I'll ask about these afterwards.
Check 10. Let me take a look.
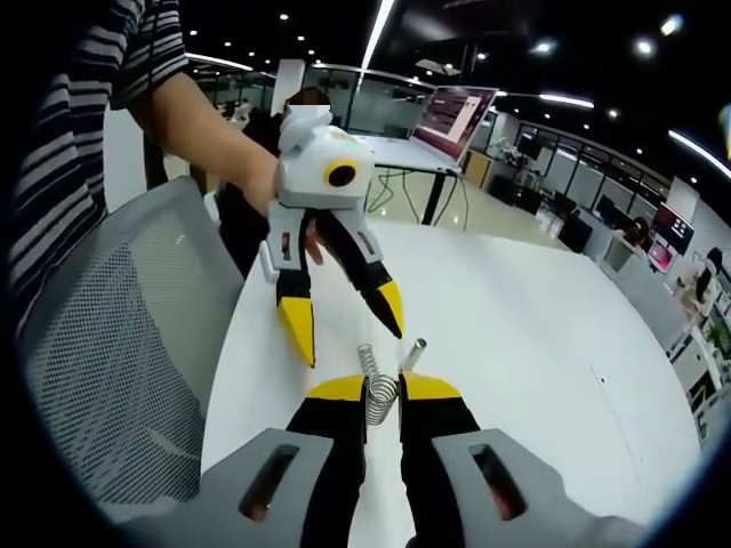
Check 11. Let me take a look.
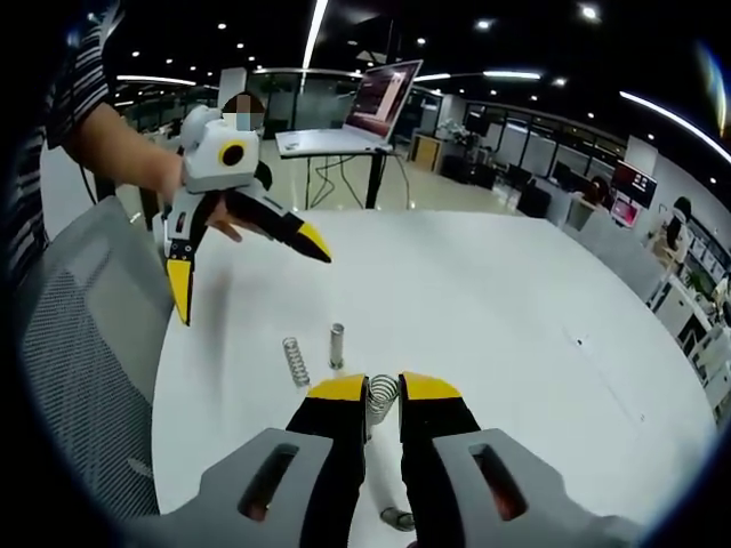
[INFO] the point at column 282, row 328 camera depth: 260 millimeters.
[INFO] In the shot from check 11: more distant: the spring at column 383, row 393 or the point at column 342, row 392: The spring at column 383, row 393.
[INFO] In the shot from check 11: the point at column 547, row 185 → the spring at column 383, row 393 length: 4905 millimeters.
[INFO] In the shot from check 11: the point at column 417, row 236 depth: 498 millimeters.
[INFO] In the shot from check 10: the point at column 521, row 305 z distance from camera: 400 millimeters.
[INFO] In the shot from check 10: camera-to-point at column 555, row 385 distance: 255 millimeters.
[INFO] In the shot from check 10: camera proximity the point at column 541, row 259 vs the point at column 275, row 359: The point at column 275, row 359.
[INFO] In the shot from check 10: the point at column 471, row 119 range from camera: 487 millimeters.
